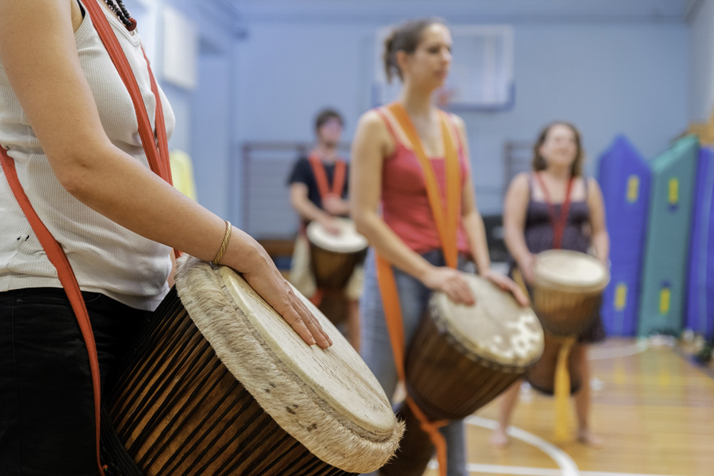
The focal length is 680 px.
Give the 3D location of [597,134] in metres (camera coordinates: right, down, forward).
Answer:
(2.89, -1.24, 8.13)

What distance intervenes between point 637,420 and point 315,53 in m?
6.32

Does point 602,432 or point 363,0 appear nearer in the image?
point 602,432

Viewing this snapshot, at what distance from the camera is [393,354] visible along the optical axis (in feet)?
6.52

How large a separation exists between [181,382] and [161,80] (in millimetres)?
5610

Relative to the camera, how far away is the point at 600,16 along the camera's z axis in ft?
26.6

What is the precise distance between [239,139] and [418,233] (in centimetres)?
703

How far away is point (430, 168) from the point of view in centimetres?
206

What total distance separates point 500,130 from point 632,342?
3.12 m

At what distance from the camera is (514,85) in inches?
325

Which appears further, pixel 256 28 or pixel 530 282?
pixel 256 28

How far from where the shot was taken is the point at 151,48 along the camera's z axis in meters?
5.78

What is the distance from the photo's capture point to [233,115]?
8.70 meters

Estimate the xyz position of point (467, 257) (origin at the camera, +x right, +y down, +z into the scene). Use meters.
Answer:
(0.36, 0.07, 2.22)

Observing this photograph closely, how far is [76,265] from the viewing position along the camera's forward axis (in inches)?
35.5

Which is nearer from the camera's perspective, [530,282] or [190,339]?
[190,339]

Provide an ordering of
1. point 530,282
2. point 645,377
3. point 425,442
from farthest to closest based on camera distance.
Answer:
point 645,377, point 530,282, point 425,442

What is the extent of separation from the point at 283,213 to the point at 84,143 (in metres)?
7.82

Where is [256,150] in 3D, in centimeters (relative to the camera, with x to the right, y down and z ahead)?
(-129, -113, 870)

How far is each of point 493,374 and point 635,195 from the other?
5.56 meters

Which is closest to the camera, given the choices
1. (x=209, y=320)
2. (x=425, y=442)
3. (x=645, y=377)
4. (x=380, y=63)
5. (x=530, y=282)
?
(x=209, y=320)

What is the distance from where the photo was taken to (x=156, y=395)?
36.7 inches

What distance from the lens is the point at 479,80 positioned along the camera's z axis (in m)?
8.10
